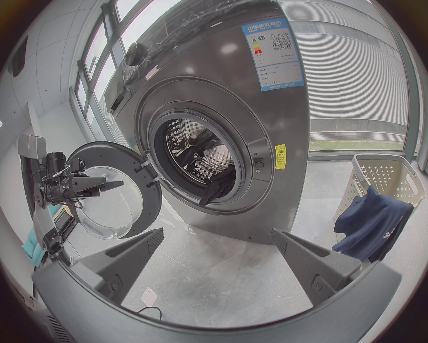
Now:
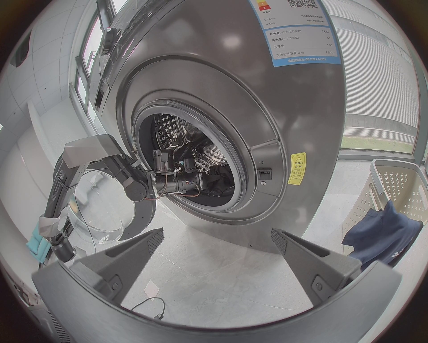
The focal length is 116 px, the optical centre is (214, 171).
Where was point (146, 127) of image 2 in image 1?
[160, 130]
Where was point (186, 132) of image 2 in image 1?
[188, 137]
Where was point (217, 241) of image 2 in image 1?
[218, 237]
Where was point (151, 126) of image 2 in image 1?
[165, 129]
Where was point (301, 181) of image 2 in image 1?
[284, 166]
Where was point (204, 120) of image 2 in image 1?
[214, 124]
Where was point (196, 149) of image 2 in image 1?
[197, 152]
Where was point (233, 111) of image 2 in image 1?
[235, 118]
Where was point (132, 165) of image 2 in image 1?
[143, 164]
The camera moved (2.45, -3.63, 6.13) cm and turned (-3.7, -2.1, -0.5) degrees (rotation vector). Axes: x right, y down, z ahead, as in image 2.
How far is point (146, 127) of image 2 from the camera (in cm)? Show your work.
Same point in image 1: (160, 130)
Lens distortion: too large to triangulate
Depth: about 26.2 cm
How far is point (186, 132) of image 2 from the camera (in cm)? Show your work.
Same point in image 1: (188, 137)
Lens distortion: small
With the camera's turn undone = (188, 137) rotated by (3.7, 2.1, 0.5) degrees = (192, 129)
Shift in x = 192 - 186 = 6 px, too small to triangulate
Depth: about 59.3 cm
